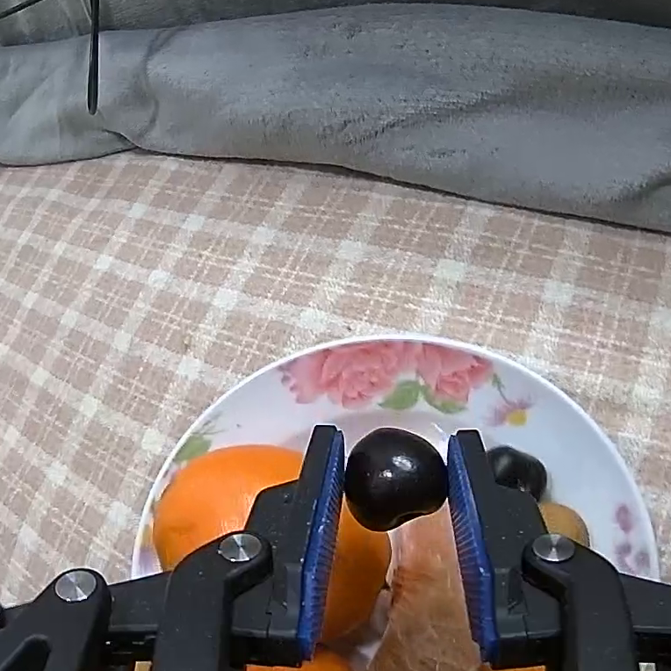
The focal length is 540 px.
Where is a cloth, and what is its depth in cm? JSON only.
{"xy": [53, 315], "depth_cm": 27.9}
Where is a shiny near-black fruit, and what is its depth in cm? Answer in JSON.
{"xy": [393, 477], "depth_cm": 11.1}
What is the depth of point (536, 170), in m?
0.232
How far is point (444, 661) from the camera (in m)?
0.137
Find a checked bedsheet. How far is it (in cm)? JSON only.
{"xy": [298, 279], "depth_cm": 25.4}
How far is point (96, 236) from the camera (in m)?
0.300
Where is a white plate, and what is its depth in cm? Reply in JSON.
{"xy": [572, 446], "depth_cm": 16.5}
